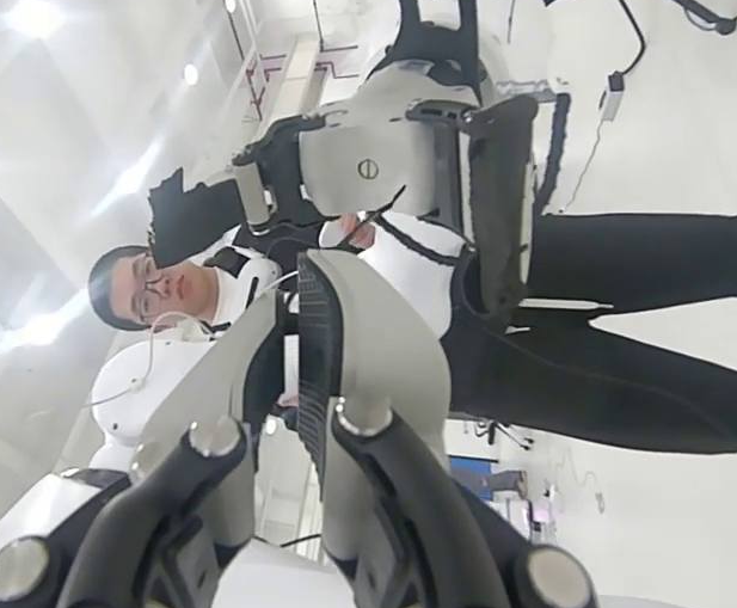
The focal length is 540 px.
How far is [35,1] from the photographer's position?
3.731 metres

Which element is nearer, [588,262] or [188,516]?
[188,516]

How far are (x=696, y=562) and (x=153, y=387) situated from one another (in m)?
2.328

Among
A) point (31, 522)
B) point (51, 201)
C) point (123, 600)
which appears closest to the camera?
point (123, 600)

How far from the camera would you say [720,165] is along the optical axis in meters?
2.174

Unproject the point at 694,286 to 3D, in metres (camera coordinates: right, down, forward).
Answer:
(0.489, -0.031, 0.912)

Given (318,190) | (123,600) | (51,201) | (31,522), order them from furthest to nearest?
(51,201)
(31,522)
(318,190)
(123,600)

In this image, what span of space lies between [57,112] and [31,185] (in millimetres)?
686

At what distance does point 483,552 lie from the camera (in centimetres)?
7.4

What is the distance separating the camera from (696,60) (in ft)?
7.655

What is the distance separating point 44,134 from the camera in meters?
3.881

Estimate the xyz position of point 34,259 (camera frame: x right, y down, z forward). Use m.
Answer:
(-2.719, -0.359, 3.902)

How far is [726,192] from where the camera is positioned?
7.000ft

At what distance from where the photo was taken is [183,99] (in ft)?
17.423

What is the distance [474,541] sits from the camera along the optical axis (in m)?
0.074

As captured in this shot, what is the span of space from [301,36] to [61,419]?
532.8 cm

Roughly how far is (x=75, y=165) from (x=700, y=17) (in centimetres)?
423.4

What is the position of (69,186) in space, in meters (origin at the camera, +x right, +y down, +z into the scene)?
(-2.547, -0.995, 4.117)

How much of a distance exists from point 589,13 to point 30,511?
4.094 meters

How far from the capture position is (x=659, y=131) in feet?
8.773

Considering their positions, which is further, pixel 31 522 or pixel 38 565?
pixel 31 522

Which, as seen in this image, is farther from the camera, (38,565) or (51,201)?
(51,201)

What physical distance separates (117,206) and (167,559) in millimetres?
5199
